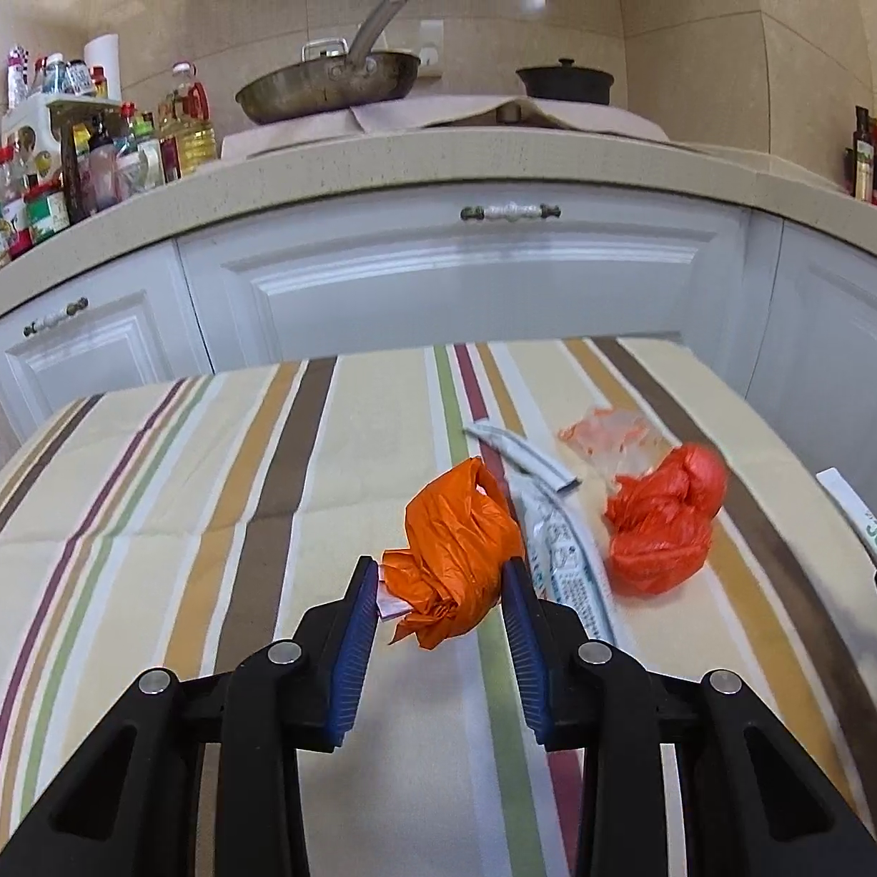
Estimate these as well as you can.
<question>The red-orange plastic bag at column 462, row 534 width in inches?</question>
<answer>1.5 inches</answer>
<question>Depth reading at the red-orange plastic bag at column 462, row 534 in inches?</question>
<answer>4.6 inches</answer>
